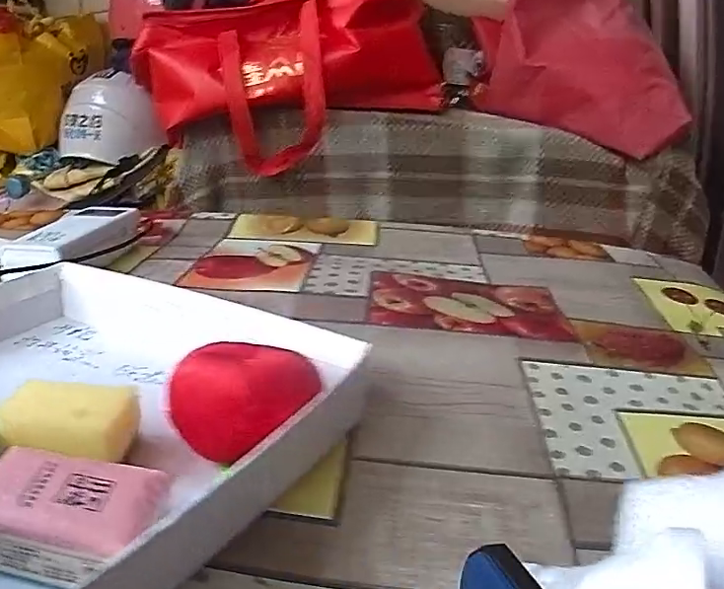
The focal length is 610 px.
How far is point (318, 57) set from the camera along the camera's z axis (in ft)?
2.34

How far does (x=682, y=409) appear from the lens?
0.35 m

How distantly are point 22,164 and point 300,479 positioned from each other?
922 mm

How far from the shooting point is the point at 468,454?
295 millimetres

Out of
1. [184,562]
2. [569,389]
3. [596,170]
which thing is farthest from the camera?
[596,170]

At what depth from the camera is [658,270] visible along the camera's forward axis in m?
0.61

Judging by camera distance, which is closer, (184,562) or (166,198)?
(184,562)

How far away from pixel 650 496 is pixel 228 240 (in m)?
0.50

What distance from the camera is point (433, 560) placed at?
0.22 meters

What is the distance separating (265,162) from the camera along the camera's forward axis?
0.78 meters

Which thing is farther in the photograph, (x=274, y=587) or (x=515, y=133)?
(x=515, y=133)

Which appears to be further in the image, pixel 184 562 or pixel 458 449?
pixel 458 449

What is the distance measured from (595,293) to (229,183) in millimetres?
505

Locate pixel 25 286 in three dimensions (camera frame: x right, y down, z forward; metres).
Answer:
(-0.229, -0.010, 0.373)

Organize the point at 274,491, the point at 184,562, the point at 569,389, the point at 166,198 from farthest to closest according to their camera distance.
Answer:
the point at 166,198, the point at 569,389, the point at 274,491, the point at 184,562

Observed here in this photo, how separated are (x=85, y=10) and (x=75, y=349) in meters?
0.99

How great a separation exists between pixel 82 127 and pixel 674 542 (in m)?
0.96

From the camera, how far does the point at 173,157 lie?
2.933 ft

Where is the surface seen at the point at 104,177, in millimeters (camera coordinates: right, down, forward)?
(-377, -185, 847)

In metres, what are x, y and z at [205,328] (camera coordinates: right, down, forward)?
(-0.090, 0.019, 0.342)

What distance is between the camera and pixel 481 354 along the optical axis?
0.40m

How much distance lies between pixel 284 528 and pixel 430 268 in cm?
36.3

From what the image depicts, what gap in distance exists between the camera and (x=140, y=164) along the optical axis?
2.957ft
